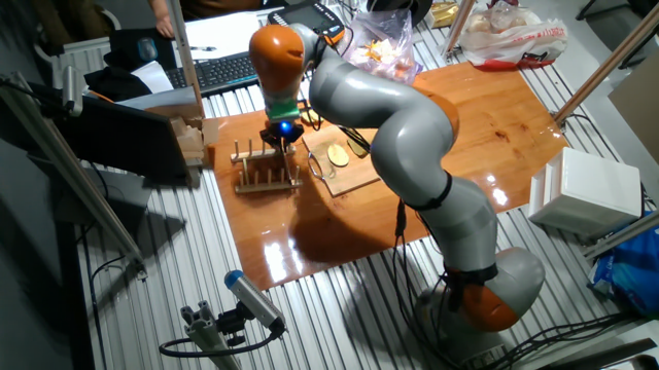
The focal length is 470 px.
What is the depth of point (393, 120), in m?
0.919
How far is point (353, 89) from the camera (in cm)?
96.1
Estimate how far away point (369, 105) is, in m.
0.967
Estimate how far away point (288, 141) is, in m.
1.364
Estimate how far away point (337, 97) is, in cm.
96.7
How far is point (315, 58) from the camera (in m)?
1.134
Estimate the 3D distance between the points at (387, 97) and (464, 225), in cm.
30.3
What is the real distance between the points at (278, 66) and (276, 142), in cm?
33.8
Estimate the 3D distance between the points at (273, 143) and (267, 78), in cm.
29.5
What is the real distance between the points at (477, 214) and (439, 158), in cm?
13.8
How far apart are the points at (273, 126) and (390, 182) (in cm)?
48.5
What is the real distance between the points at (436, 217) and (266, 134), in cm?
58.8
